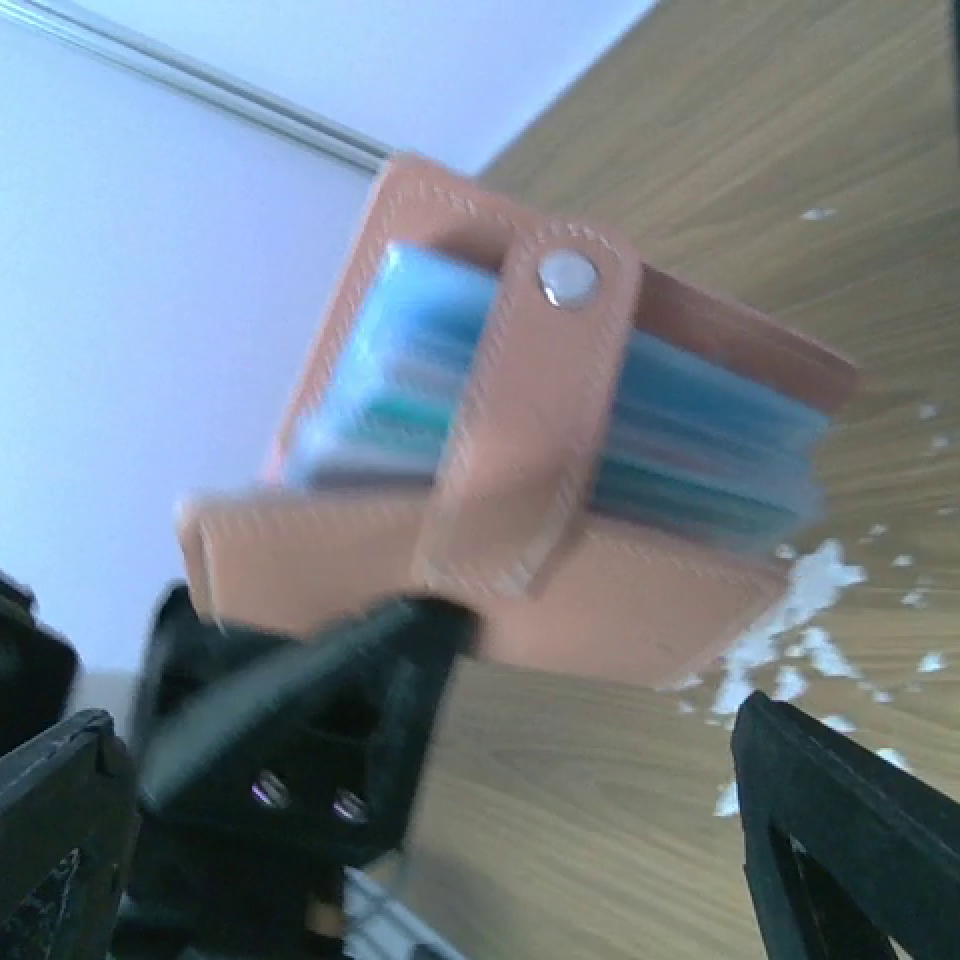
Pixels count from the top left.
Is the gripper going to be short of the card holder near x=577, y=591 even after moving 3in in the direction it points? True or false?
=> false
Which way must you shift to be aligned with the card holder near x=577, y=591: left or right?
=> right
